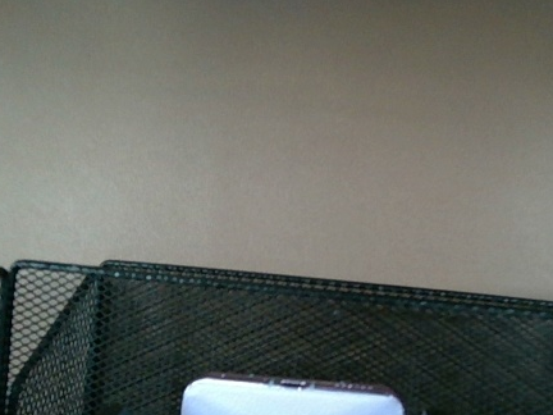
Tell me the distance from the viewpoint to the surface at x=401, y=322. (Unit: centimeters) 23.3cm
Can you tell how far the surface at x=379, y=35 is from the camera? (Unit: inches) 10.0in
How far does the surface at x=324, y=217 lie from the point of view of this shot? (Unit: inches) 9.7in
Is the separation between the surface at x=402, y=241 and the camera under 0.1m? Nope
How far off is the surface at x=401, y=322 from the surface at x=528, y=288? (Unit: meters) 0.064m
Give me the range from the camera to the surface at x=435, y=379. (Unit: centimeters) 22.8cm
